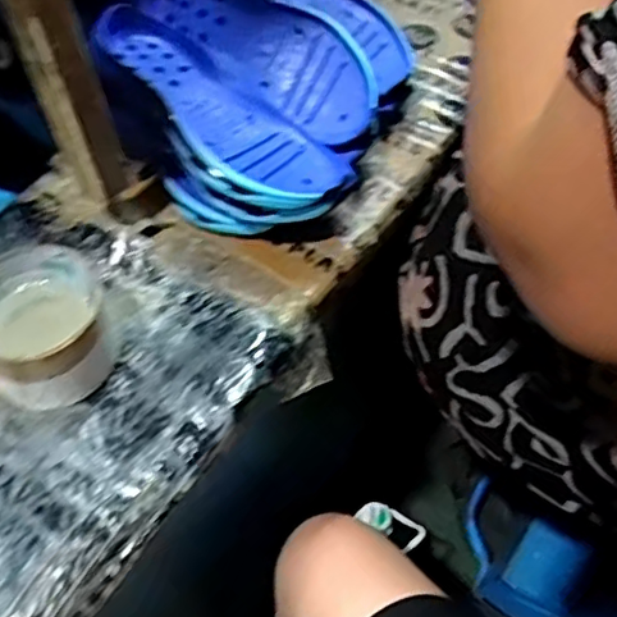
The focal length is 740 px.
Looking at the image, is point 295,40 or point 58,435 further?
point 295,40

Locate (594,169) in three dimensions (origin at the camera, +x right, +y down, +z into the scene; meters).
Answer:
(0.090, -0.044, 0.240)

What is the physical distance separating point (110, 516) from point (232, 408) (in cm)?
8.9

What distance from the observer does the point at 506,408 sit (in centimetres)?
49.1

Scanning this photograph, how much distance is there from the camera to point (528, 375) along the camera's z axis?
47.0 cm

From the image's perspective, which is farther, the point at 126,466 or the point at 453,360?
the point at 453,360

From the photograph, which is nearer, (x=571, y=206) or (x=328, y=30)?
(x=571, y=206)

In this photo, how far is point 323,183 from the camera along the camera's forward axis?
458 mm

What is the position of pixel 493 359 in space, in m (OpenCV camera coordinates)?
(0.120, 0.033, 0.488)

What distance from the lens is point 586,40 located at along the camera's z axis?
25.1 centimetres

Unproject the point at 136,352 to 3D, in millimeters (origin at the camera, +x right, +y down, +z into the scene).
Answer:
(-105, 27, 443)

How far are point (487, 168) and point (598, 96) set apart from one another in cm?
5.9

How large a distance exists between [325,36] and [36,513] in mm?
346

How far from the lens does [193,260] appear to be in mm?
497

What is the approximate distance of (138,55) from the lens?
47.8 centimetres

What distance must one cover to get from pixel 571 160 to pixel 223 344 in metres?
0.25

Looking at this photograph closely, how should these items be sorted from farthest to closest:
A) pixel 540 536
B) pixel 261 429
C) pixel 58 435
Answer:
pixel 261 429
pixel 540 536
pixel 58 435

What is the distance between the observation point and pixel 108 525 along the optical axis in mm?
383

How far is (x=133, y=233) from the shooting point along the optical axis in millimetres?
477

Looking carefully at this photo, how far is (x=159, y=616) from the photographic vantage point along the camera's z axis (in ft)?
2.64

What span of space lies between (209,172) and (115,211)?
7.4cm

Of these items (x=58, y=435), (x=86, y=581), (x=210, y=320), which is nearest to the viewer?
(x=86, y=581)

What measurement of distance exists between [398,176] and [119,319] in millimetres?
211
